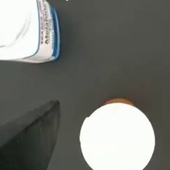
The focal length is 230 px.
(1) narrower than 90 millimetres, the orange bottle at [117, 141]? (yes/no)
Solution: Yes.
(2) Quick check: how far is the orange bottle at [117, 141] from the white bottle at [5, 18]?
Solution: 92 millimetres.
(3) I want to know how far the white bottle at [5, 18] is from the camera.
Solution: 118 millimetres.
